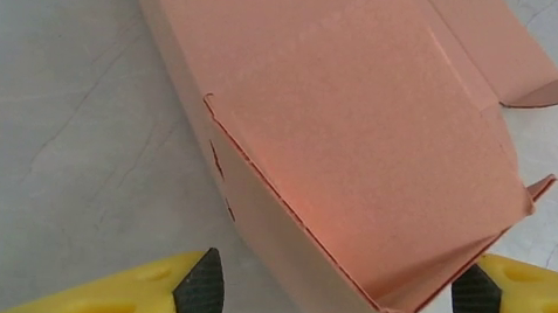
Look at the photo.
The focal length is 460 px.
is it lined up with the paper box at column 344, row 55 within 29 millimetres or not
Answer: no
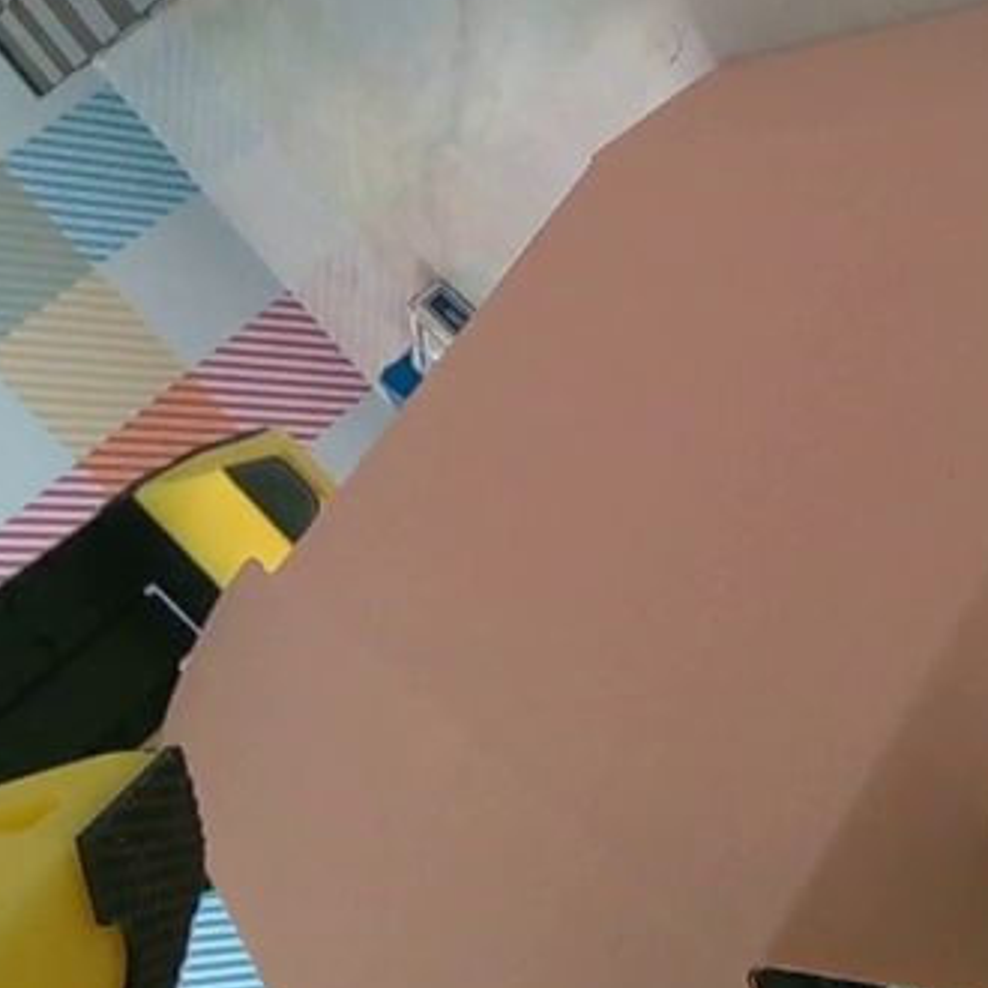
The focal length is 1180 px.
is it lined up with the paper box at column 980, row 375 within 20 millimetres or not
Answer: no
